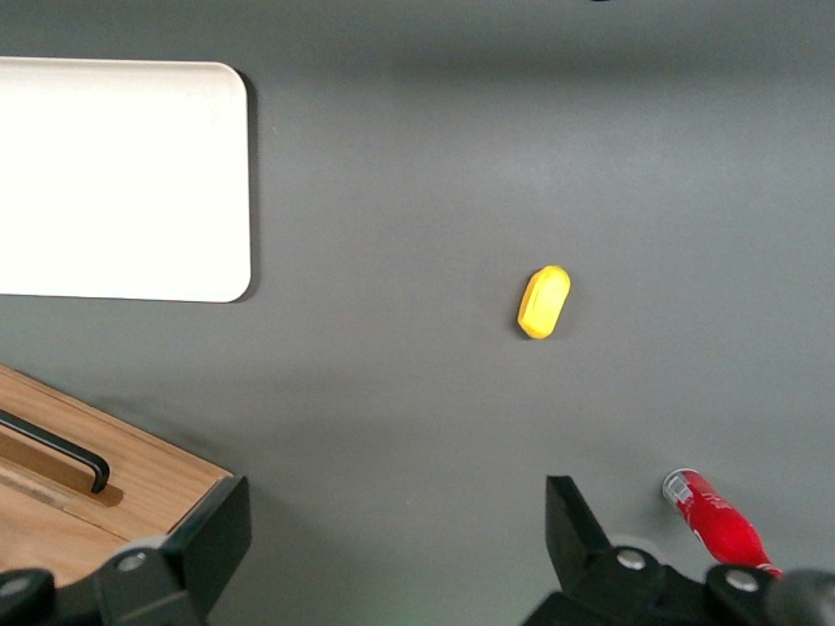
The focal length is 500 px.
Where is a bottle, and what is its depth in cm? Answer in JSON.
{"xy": [720, 527], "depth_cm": 50.8}
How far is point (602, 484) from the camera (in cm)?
62.5
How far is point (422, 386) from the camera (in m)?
0.608
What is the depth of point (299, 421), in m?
0.618
